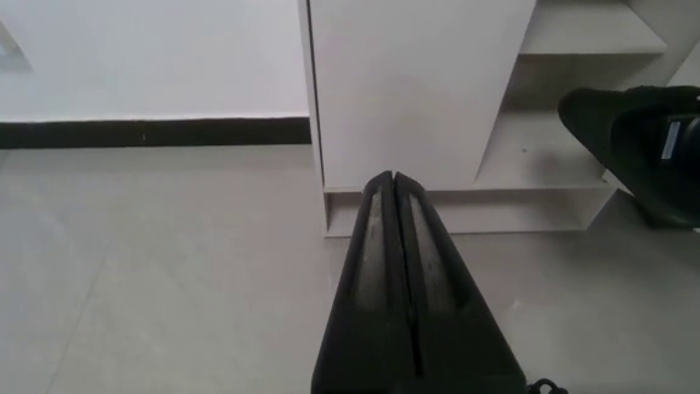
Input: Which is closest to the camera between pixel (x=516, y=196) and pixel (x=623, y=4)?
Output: pixel (x=623, y=4)
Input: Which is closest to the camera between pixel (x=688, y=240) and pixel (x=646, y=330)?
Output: pixel (x=646, y=330)
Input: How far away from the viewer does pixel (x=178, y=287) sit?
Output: 65.7 centimetres
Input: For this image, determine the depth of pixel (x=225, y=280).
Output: 66.6 centimetres
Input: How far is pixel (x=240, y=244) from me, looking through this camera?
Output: 70.6 centimetres
